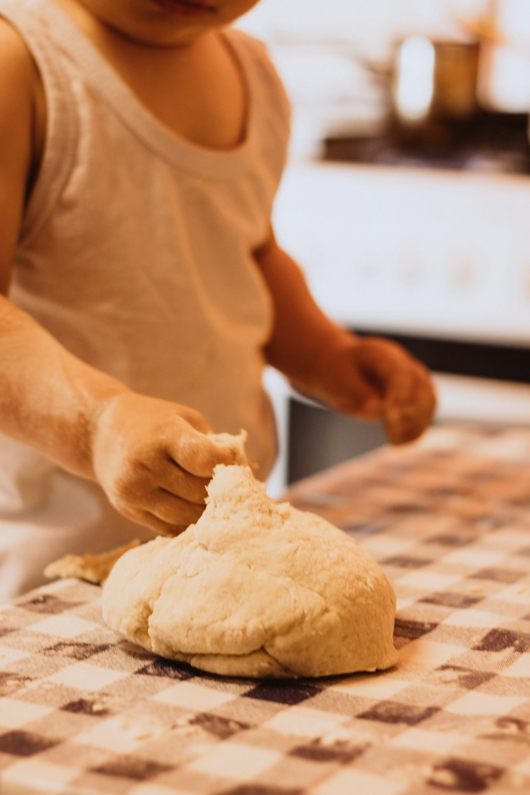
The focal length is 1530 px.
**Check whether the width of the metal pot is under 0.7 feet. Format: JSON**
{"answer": true}

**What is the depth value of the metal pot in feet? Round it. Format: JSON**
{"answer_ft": 9}

